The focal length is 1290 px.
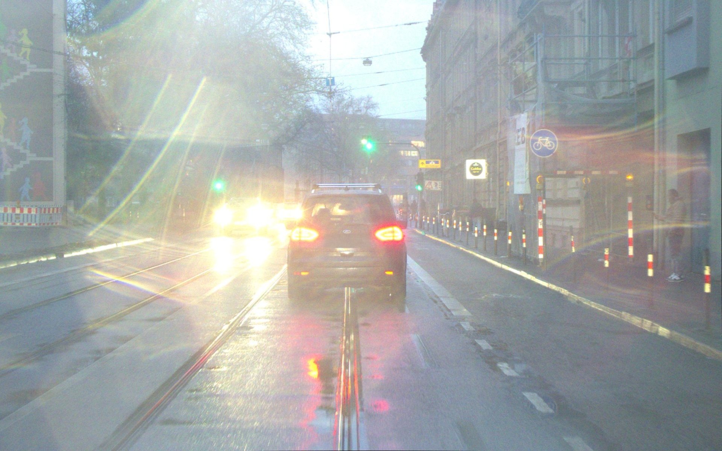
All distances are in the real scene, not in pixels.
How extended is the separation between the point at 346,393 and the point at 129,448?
10820 millimetres

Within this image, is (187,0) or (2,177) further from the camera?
(2,177)

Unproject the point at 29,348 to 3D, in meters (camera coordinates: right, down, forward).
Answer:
(-3.38, 1.30, 13.23)

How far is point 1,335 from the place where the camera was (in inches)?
569

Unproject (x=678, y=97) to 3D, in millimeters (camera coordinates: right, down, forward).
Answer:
(6764, -2585, 27212)

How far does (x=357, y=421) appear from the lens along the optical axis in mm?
18752

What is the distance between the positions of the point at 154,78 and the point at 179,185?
763 cm

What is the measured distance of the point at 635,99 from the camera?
2912 cm

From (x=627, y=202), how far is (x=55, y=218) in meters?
34.2

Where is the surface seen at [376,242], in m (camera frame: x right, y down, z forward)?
(0.27, 0.32, 18.93)

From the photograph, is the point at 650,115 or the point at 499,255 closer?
the point at 499,255

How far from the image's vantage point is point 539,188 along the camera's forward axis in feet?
101

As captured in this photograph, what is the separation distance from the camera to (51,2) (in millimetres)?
61504

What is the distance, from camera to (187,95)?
60904mm

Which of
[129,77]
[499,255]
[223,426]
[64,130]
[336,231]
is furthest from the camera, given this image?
[64,130]

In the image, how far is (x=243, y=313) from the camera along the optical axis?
689 inches

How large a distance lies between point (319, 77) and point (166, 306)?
2703 centimetres

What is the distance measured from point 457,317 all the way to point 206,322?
399 cm

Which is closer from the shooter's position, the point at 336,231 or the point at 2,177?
the point at 336,231

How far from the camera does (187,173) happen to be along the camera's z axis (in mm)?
61391

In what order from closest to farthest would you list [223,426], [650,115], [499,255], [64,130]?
[223,426]
[499,255]
[650,115]
[64,130]

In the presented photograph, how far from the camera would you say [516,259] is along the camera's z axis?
27.5 m

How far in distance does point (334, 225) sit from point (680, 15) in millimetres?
10639
